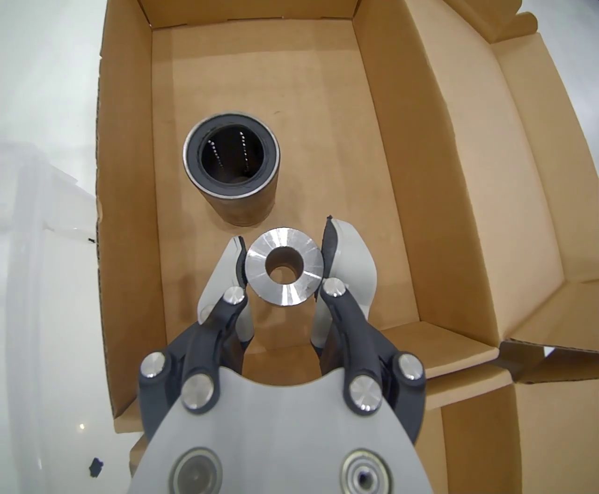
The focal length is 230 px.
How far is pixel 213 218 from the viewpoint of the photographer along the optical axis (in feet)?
0.587

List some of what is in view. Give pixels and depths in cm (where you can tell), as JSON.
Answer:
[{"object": "dark cylinder", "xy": [231, 173], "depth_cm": 16.4}, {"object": "metal ring", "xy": [284, 266]}]

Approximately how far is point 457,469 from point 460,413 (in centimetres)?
5.5

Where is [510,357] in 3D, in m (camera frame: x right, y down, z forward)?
(0.124, 0.069, 0.117)

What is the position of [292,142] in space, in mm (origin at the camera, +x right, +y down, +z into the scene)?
(-1, -83, 193)

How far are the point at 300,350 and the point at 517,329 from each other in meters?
0.140

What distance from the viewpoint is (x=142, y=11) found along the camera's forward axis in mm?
181

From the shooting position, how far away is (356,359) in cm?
6.5

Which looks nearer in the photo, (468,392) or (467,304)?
(468,392)

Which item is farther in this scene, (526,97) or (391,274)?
(526,97)

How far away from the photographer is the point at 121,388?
0.350 feet

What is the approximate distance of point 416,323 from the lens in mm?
178

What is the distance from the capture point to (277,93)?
7.82 inches

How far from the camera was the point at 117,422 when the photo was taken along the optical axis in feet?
0.323

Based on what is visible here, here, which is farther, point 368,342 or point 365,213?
point 365,213

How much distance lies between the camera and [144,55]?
0.180 m

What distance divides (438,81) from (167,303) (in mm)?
245

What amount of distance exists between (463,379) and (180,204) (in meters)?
0.222
